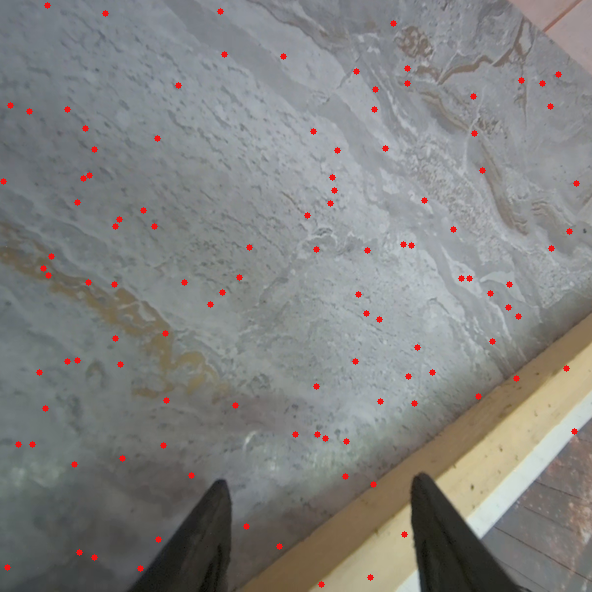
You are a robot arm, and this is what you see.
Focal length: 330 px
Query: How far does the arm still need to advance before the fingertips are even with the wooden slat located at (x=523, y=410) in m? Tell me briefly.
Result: About 0.050 m.
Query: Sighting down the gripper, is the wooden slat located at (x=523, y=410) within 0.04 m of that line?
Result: No.
